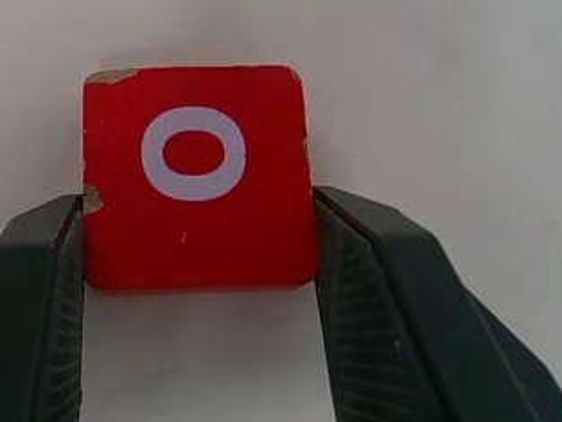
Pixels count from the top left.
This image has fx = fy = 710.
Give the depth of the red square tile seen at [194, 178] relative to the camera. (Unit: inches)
3.8 inches
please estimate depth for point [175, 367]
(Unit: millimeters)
108 millimeters
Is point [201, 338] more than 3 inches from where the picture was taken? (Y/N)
Y
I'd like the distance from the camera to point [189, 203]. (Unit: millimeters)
95 millimeters
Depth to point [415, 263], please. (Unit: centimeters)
7.6 centimeters
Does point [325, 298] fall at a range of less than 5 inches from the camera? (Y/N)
Y
